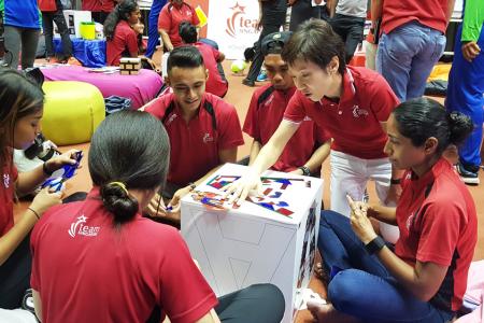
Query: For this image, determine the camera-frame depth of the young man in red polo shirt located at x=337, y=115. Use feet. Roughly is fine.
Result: Around 12ft
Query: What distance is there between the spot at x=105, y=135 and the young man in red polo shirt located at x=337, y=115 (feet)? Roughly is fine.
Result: Around 5ft
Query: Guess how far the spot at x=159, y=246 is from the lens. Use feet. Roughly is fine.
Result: Around 8ft
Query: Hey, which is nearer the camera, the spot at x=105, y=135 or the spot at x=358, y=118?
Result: The spot at x=105, y=135
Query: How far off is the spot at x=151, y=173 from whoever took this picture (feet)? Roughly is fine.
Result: Around 8ft
